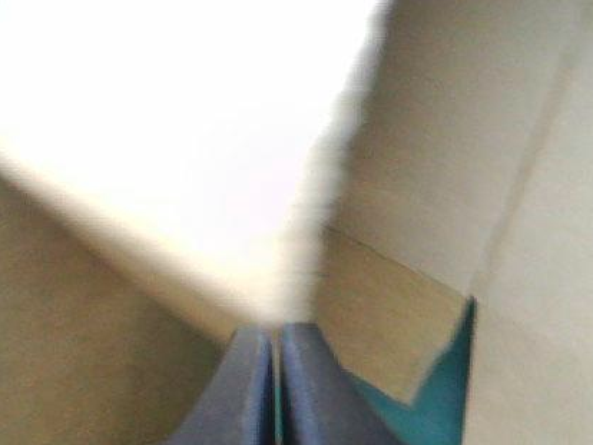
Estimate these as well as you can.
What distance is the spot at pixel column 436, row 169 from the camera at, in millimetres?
342
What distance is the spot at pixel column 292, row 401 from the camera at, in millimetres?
95
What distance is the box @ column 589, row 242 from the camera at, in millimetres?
317
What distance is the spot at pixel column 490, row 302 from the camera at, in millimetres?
332
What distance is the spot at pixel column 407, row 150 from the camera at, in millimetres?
348
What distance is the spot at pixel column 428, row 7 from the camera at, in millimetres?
345
